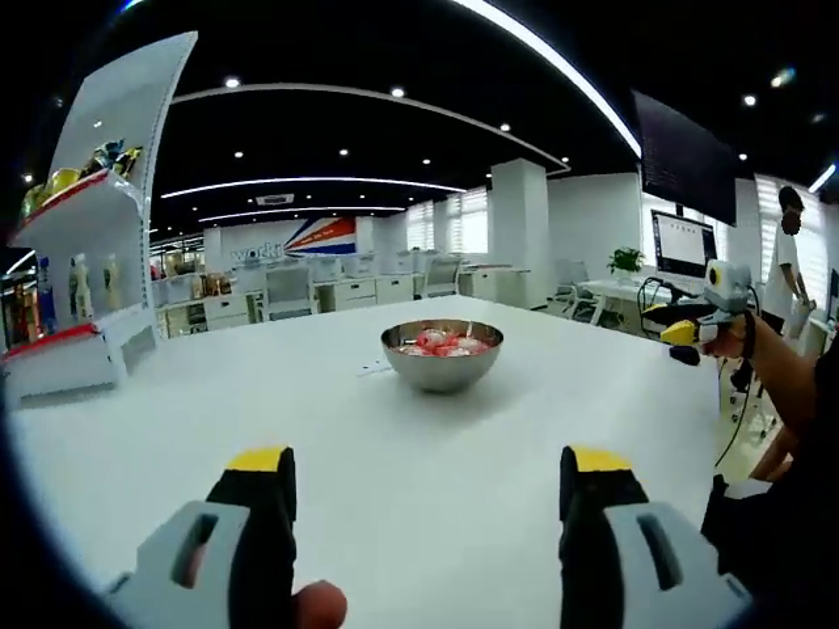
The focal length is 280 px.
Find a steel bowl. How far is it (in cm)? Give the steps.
Position in the image: (435, 374)
Edge pixels: (387, 356), (496, 356)
Apparent size = 496 - 387 = 109 px
True size: about 16.2 cm
Depth = focal length * true size / apparent size = 280 * 16.2 / 109 = 41.6 cm
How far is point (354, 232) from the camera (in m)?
6.401
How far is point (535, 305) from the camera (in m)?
4.319
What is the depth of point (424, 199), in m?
6.388
